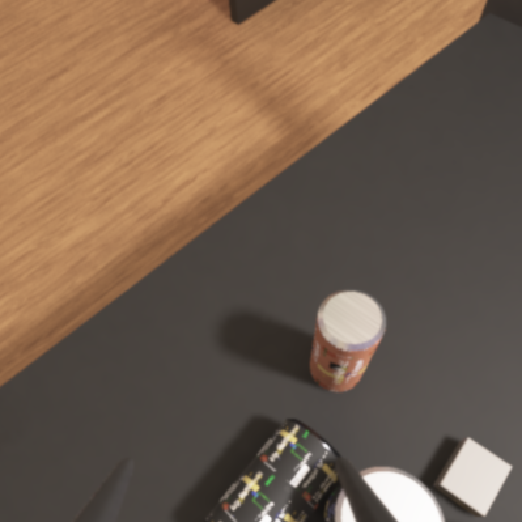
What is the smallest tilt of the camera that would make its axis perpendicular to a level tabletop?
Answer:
31°.
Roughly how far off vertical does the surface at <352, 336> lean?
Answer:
89°.
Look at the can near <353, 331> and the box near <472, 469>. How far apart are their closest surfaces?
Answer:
105mm.
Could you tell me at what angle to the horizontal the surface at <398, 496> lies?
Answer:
0°.
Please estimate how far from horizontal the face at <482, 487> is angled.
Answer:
0°.
